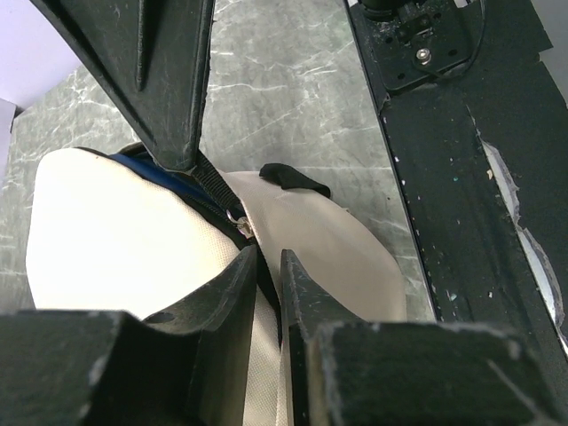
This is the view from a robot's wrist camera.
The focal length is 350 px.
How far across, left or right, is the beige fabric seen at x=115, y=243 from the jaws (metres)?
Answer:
Left by 0.082 metres
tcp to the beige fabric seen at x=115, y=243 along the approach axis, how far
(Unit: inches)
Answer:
0.8 inches
